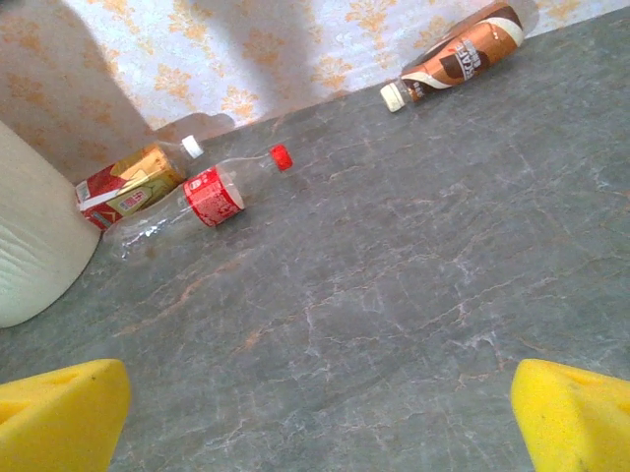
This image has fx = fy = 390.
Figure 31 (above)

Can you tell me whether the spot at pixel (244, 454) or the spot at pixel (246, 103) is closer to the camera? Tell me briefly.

Going with the spot at pixel (244, 454).

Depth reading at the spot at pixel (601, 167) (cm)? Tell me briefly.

34.6 cm.

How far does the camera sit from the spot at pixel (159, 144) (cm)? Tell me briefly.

Roughly 52.8 cm.

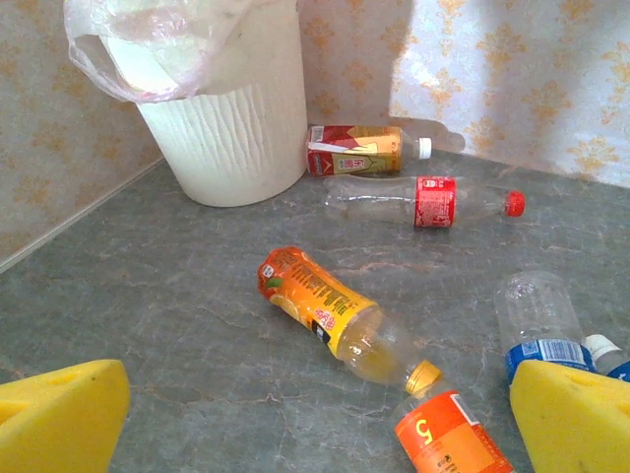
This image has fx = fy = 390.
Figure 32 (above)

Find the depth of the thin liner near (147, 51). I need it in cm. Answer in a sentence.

It's roughly 40.4 cm from the lens.

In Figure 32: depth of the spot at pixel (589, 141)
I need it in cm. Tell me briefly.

Roughly 50.2 cm from the viewpoint.

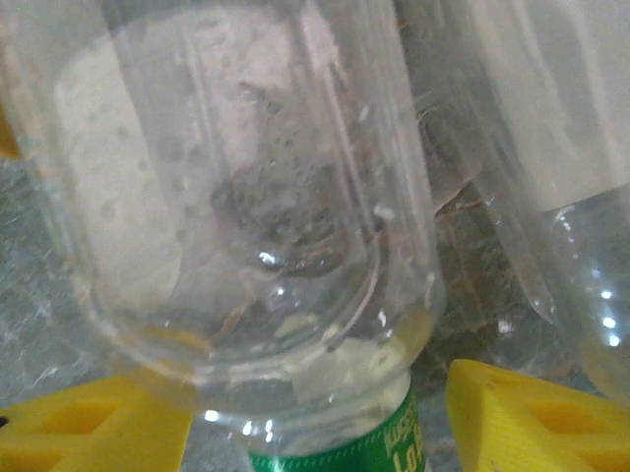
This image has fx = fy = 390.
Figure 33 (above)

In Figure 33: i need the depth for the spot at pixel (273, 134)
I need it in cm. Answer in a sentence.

The depth is 8.7 cm.

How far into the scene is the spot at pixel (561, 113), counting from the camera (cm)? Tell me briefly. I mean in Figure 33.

9.2 cm.

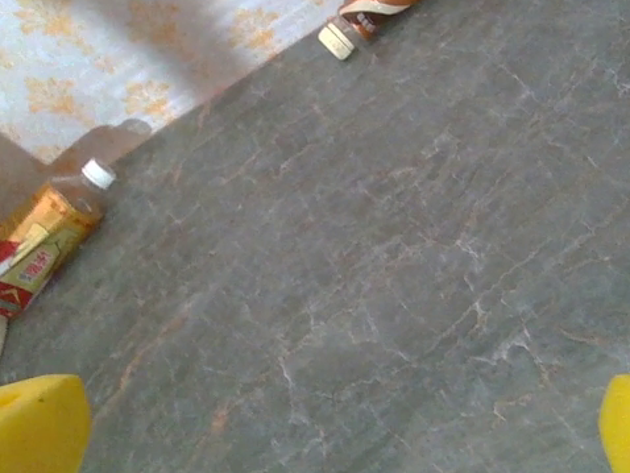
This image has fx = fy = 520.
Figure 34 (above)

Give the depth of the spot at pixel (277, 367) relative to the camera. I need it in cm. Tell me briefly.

Close to 36.2 cm.

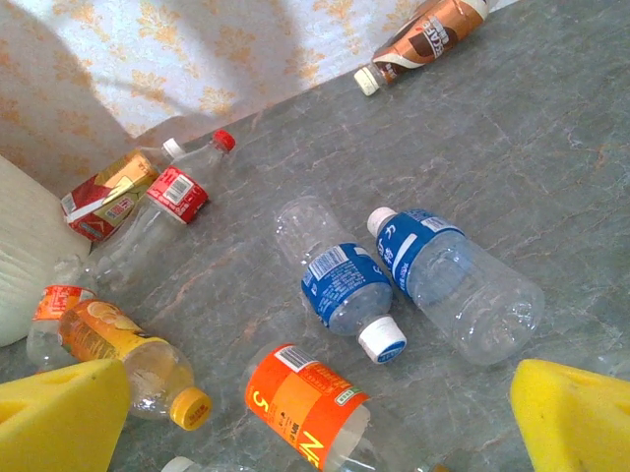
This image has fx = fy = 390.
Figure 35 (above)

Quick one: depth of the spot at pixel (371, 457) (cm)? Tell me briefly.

24.7 cm or so.

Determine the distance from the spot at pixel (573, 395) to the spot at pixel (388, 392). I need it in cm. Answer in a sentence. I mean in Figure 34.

The distance is about 10.3 cm.

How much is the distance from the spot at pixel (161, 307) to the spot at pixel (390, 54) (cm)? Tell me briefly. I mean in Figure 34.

Around 29.6 cm, point to point.

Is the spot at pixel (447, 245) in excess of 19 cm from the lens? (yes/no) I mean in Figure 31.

Yes

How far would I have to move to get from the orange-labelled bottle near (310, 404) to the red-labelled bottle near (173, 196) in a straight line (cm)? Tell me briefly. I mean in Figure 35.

Around 30.6 cm.

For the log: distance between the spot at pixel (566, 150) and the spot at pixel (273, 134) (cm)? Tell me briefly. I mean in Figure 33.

Straight line: 7.1 cm.

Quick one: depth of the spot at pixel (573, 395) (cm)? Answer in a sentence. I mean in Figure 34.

The spot at pixel (573, 395) sits about 25.8 cm away.

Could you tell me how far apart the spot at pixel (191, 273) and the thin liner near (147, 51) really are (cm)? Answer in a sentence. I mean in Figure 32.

That's roughly 25.9 cm.

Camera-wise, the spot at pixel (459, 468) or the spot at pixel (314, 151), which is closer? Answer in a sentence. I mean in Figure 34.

It looks like the spot at pixel (459, 468) is nearer.

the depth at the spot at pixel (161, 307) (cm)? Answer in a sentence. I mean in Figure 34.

I'd say 45.3 cm.

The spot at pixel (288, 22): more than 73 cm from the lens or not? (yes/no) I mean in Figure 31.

No

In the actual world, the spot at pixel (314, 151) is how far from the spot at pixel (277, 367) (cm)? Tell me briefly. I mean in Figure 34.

Straight line: 18.2 cm.

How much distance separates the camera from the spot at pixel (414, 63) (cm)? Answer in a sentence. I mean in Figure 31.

It's roughly 50.6 cm from the lens.

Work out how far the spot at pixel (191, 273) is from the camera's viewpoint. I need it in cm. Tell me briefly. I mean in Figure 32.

Close to 48.8 cm.

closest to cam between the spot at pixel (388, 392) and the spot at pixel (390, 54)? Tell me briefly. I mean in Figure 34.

Should be the spot at pixel (388, 392).

